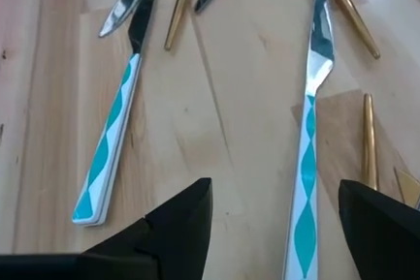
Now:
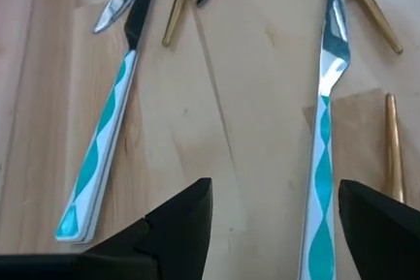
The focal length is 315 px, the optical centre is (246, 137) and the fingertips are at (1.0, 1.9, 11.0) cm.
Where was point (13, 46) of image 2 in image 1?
[23, 48]
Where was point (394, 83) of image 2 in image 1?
[372, 85]
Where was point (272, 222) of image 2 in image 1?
[263, 207]
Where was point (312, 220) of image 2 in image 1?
[298, 204]
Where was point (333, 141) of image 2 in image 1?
[317, 136]
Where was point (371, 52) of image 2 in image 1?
[352, 57]
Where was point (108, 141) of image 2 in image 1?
[116, 137]
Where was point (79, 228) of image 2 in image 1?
[93, 211]
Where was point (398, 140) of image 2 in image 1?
[373, 135]
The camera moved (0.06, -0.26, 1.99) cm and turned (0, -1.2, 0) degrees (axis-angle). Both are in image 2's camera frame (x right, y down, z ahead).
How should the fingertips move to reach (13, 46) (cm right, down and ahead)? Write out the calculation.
In image 1: (23, 48)
Lens distortion: small
Without the rotation = (23, 48) rotated by (0, 1.2, 0) degrees = (33, 49)
Parallax in x = 33 - 13 = 20 px
Pixels from centre = 33 - 246 = -213 px
Depth = (focal length × move right - pixels from centre × move ahead) / parallax = (315 × 0.06 - (-213) × 1.99) / 20 = (18.9 - (-423.87)) / 20 = 442.77 / 20 = 22.1 cm
Right of the camera ≈ -16.6 cm
Down from the camera ≈ -6.5 cm
From the fingertips = (right, down, depth) - fingertips = (-16.6, -6.5, 22.1) - (1.0, 1.9, 11.0) = (-17.6, -8.4, 11.1) cm
Between the fingers? no
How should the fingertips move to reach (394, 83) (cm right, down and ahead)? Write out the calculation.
In image 1: (372, 85)
Lens distortion: small
Without the rotation = (372, 85) rotated by (0, 1.2, 0) degrees = (380, 85)
Parallax in x = 380 - 394 = -14 px
Pixels from centre = 380 - 246 = 134 px
Depth = (focal length × move right - pixels from centre × move ahead) / parallax = (315 × 0.06 - 134 × 1.99) / (-14) = (18.9 - 266.66) / (-14) = -247.76 / (-14) = 17.7 cm
Right of the camera = (x - centre x) × depth / focal length = (394 - 246) × 17.7 / 315 = 8.3 cm
Down from the camera = (y - centre y) × depth / focal length = (83 - 137) × 17.7 / 315 = -3.0 cm
From the fingertips = (right, down, depth) - fingertips = (8.3, -3.0, 17.7) - (1.0, 1.9, 11.0) = (7.3, -4.9, 6.7) cm
Between the fingers? no
